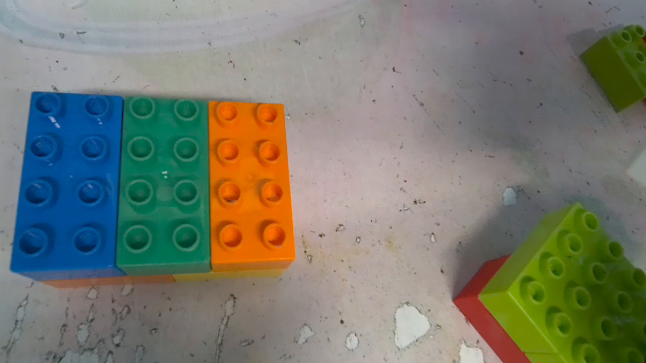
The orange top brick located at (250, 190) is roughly 1.2 inches across.
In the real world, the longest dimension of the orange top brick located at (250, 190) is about 2.5 inches.
